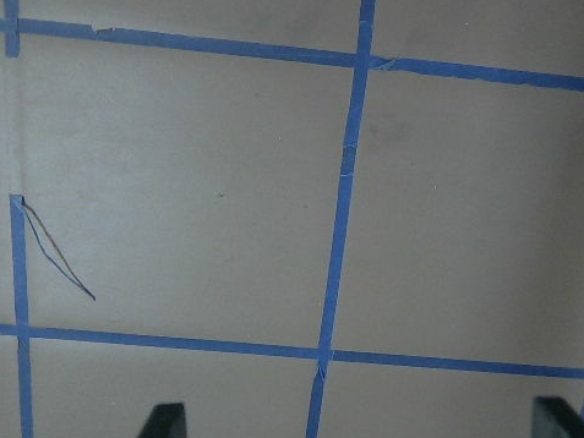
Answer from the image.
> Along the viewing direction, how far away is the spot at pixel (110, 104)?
The camera is 41.6 centimeters from the spot at pixel (110, 104).
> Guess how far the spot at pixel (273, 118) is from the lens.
It's 41.9 centimeters away.
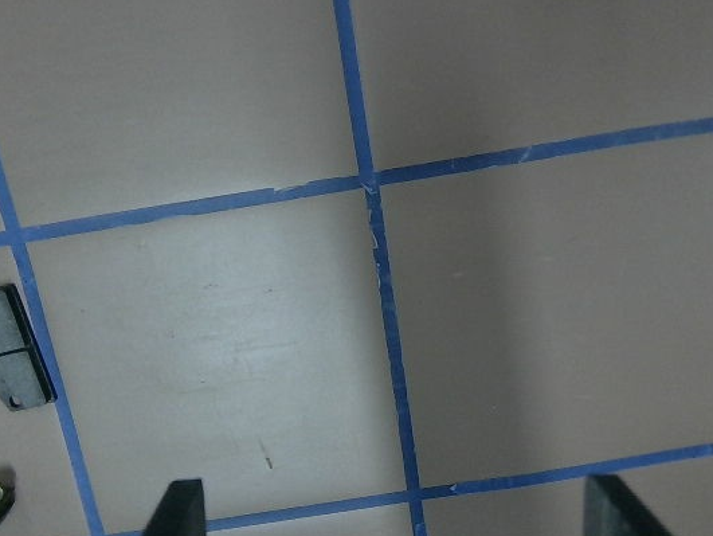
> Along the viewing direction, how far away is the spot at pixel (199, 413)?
The camera is 44.7 centimeters from the spot at pixel (199, 413).
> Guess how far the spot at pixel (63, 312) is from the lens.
It's 42.5 centimeters away.
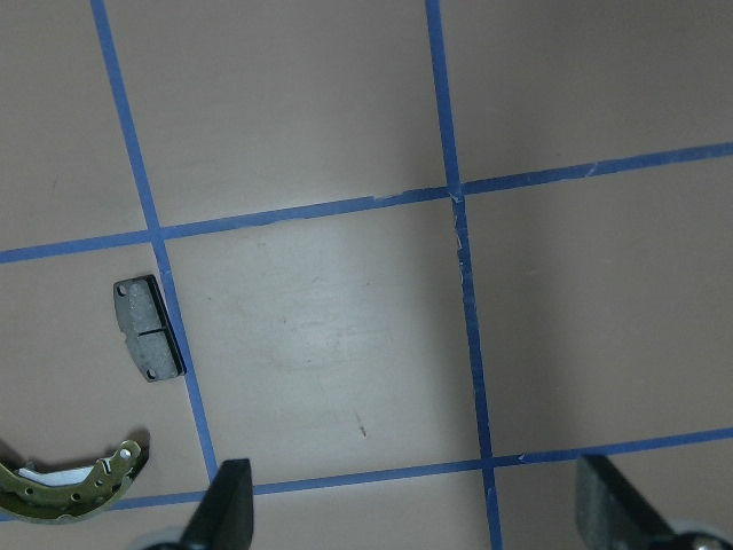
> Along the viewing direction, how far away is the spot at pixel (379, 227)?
The camera is 41.7 centimeters from the spot at pixel (379, 227).
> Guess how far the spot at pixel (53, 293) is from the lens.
It's 43.7 centimeters away.
